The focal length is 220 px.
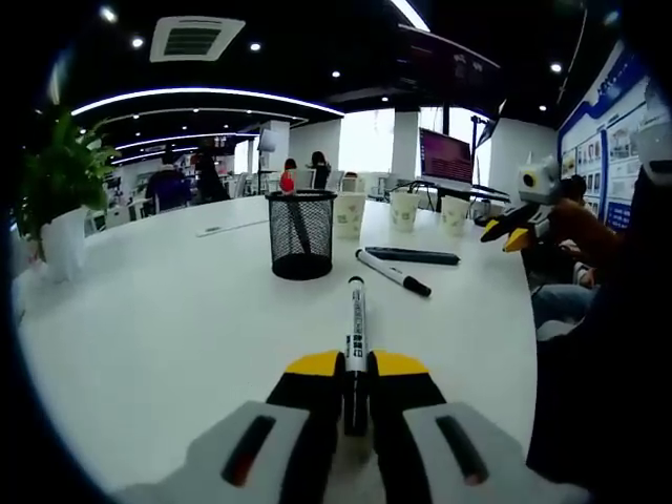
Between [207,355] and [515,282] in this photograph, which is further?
[515,282]

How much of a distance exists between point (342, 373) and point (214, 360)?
105 millimetres

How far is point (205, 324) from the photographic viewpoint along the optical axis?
16.4 centimetres

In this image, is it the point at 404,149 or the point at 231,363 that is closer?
the point at 231,363

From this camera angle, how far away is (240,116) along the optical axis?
463.1 cm

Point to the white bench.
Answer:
(156, 306)

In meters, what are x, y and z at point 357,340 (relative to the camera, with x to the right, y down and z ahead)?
(0.005, 0.052, 0.128)

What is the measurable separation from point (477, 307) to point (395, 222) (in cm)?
31.3

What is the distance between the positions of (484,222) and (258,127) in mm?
6578

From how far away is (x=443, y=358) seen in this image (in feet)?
0.484

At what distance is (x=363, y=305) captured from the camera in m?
0.170

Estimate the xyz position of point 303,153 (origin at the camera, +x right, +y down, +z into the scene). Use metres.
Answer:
(-1.307, -2.887, 5.793)

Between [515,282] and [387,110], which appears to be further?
[387,110]

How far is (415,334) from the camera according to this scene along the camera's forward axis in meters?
0.177

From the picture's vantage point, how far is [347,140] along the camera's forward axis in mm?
5182

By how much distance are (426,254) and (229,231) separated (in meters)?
0.410

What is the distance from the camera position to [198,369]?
0.386 feet

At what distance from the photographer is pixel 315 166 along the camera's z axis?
323.6cm
